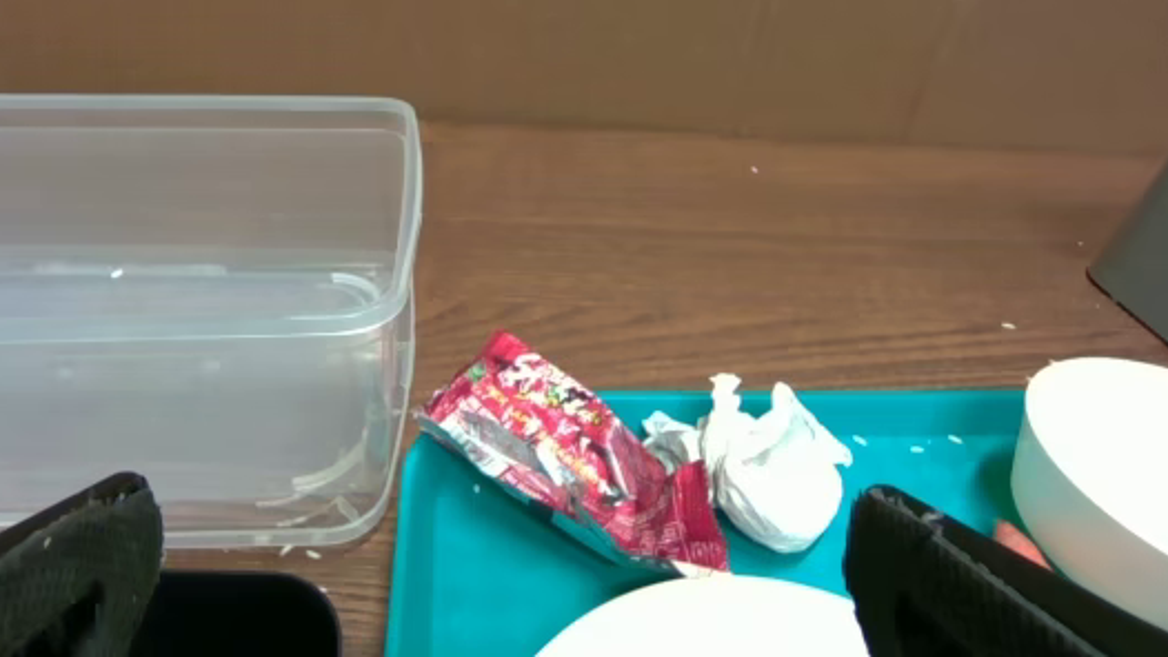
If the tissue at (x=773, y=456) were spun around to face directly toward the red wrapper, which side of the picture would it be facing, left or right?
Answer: left
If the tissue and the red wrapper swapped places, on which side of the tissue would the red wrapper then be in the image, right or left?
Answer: right
